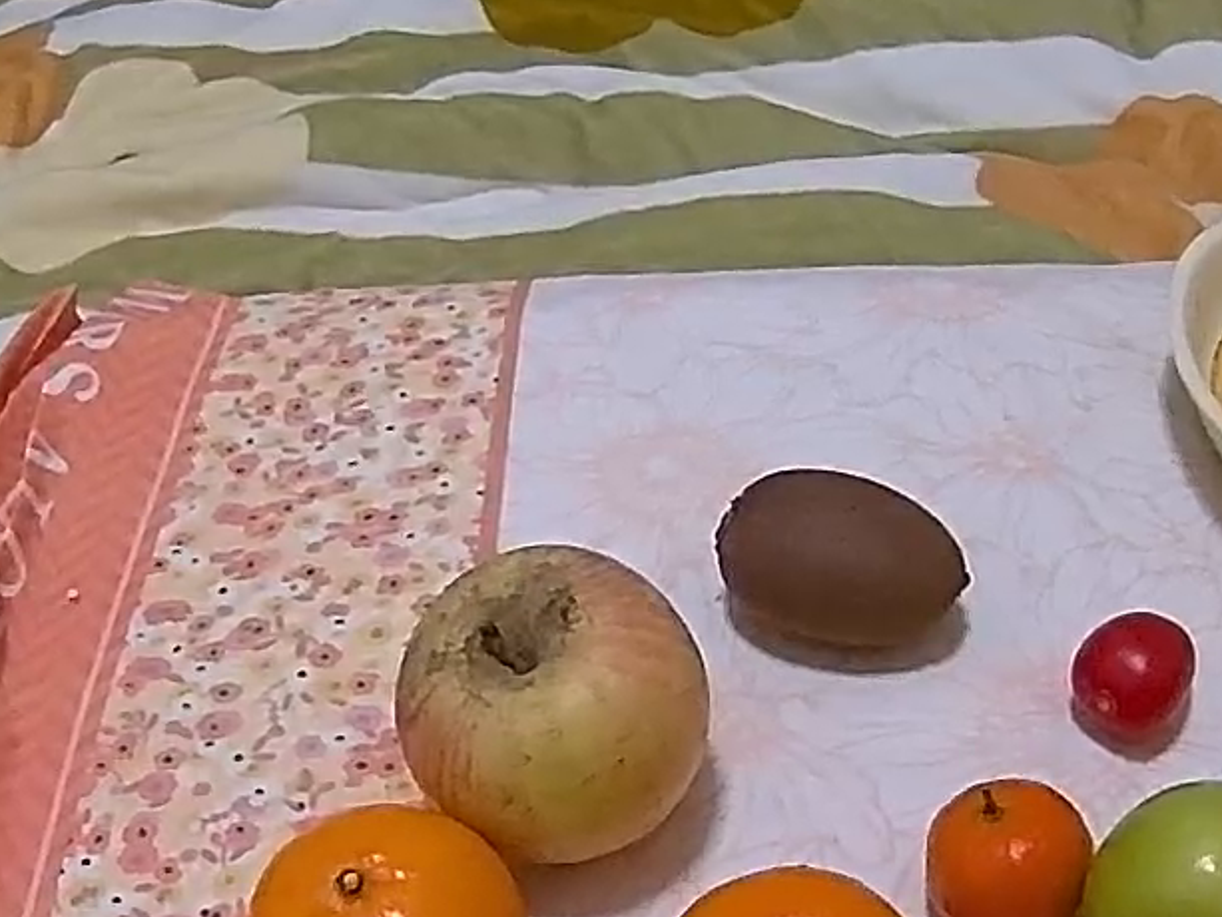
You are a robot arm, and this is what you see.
Input: Suppose someone at the camera is told the kiwi is rightward of the apple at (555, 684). Were they told the truth?
Output: yes
Input: In a left-right flipped copy of this picture, which side would the apple be on relative to the kiwi, left or right?
Output: right
